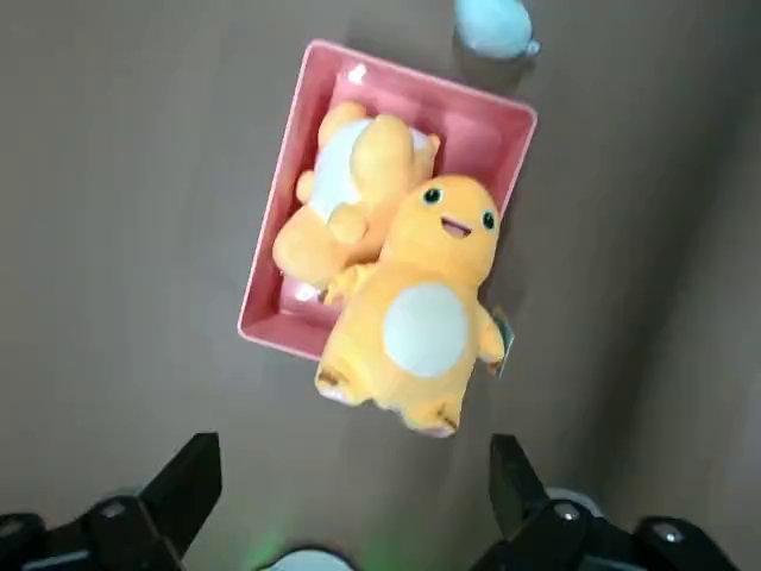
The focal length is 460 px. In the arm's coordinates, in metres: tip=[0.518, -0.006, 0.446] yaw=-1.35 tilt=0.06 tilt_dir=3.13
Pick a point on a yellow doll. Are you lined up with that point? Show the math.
Yellow doll: at (413, 327)
Going straight down, the gripper lands at: (382, 294)
Error right in the picture ≈ 0.027 m
Error up in the picture ≈ -0.026 m
Picture right, in the arm's axes = (cos(yaw), sin(yaw)) = (cos(-1.35), sin(-1.35)) = (0.219, -0.976)
Picture up, in the arm's axes = (-sin(yaw), cos(yaw)) = (0.976, 0.219)
Move = error right × picture right + error up × picture up = 0.027 × (0.219, -0.976) + (-0.026) × (0.976, 0.219) = (-0.019, -0.032) m
Target = tip + move = (0.518, -0.006) + (-0.019, -0.032) = (0.499, -0.038) m
Distance to move = √((-0.019)² + (-0.032)²) = 0.037 m
Lined up (within 0.02 m)? 0.037 ≥ 0.02, so no
